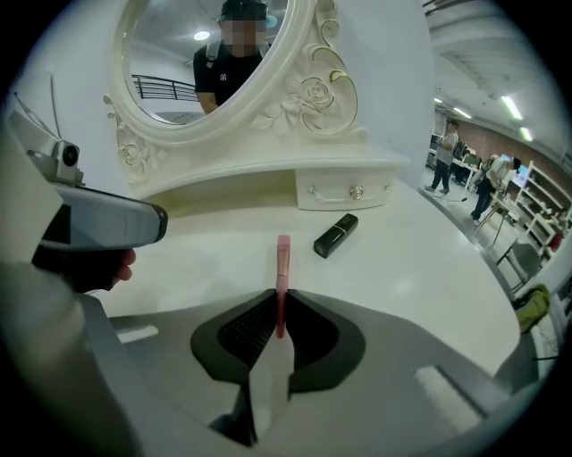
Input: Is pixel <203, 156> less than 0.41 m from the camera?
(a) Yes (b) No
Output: a
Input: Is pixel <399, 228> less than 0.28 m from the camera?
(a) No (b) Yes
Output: b
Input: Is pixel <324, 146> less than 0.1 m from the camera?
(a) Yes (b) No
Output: b
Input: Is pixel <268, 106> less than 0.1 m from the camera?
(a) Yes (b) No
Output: b
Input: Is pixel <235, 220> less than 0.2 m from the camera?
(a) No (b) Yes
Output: a
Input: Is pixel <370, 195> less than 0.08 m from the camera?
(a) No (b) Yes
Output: a
